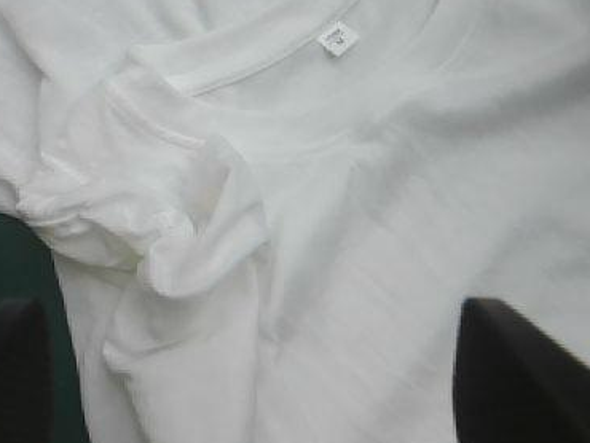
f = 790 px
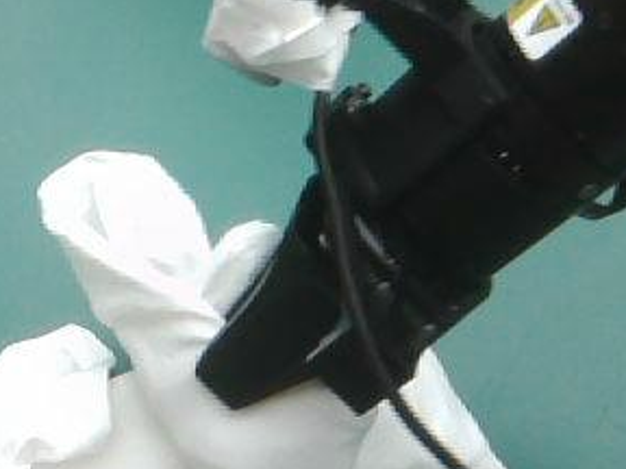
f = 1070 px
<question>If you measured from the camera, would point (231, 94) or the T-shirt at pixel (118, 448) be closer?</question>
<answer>the T-shirt at pixel (118, 448)</answer>
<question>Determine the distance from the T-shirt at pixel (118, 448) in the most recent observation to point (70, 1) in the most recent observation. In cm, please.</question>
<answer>roughly 30.3 centimeters</answer>
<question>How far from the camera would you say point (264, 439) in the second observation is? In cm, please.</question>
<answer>roughly 37.5 centimeters</answer>
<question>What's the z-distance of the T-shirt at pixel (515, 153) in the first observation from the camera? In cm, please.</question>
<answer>roughly 37.0 centimeters</answer>
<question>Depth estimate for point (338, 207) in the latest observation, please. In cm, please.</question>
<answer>roughly 31.7 centimeters</answer>
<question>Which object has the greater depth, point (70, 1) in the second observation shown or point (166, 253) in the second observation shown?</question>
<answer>point (70, 1) in the second observation shown</answer>
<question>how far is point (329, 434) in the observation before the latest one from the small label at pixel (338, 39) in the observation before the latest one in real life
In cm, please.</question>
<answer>roughly 17.4 centimeters</answer>
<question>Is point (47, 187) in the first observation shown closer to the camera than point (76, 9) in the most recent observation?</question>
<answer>yes</answer>
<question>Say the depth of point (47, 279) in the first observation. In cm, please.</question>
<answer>roughly 33.5 centimeters</answer>
